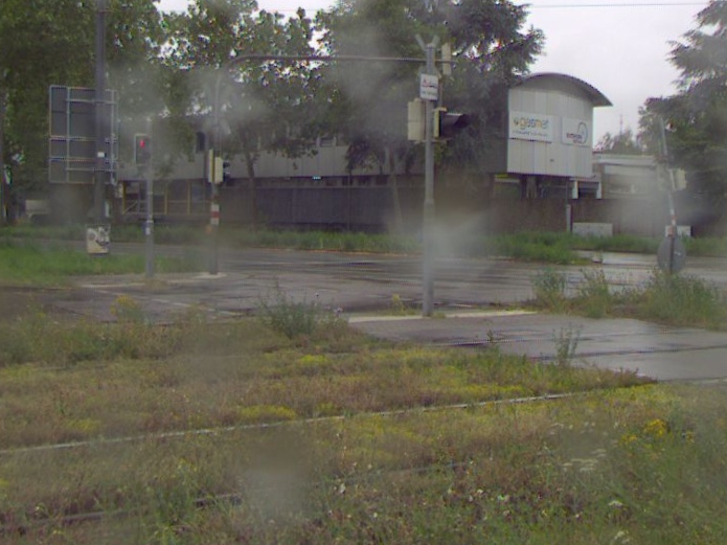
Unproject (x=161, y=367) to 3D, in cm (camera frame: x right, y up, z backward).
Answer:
(-177, -80, -895)

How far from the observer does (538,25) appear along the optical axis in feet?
187

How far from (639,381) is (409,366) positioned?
74.4 inches

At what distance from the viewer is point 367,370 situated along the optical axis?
8559 millimetres

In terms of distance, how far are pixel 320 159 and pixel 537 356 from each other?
6016 centimetres

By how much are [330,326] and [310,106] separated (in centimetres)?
4551

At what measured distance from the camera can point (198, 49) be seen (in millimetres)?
55957

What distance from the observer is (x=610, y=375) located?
360 inches

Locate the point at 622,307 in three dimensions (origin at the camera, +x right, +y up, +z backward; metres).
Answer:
(3.68, -0.46, -15.04)

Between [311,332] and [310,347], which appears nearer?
[310,347]

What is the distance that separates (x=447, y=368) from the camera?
8994 millimetres

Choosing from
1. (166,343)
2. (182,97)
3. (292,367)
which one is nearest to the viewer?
(292,367)

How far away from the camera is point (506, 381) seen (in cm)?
874

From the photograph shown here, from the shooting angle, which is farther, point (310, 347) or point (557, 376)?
point (310, 347)

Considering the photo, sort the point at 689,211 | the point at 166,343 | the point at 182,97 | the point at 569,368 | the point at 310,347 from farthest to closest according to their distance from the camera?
the point at 182,97 > the point at 689,211 > the point at 166,343 > the point at 310,347 > the point at 569,368

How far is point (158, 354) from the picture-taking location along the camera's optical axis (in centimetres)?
966

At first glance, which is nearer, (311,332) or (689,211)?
(311,332)

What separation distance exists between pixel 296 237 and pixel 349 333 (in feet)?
103

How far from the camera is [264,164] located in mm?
72782

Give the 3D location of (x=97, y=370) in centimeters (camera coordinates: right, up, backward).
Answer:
(-225, -79, -863)

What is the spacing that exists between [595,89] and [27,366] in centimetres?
6004

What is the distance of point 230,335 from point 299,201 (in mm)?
60052

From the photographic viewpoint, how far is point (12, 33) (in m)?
31.4
